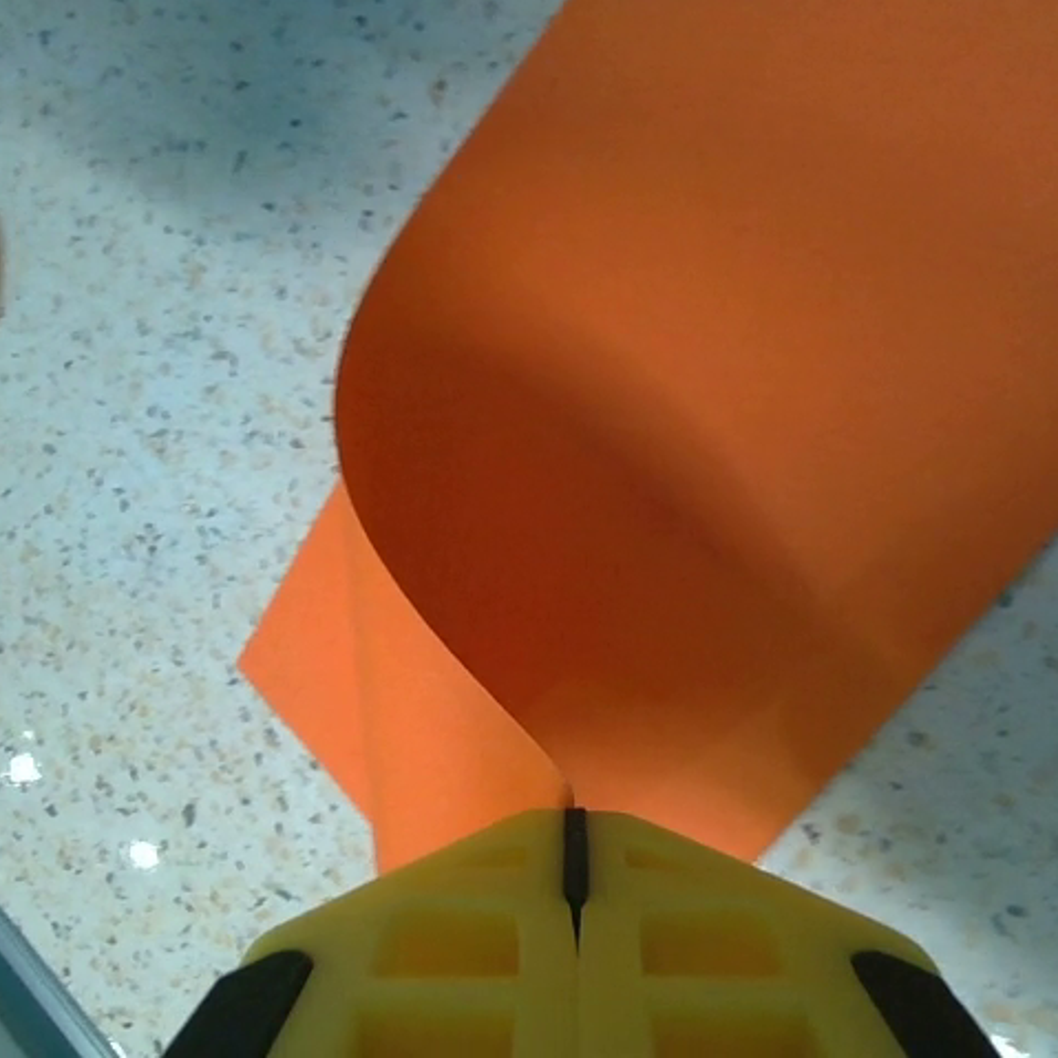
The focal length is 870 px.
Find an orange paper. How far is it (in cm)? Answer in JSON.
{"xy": [787, 301], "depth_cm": 11.9}
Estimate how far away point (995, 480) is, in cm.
10.8
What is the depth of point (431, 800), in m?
0.134
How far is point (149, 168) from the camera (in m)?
0.180
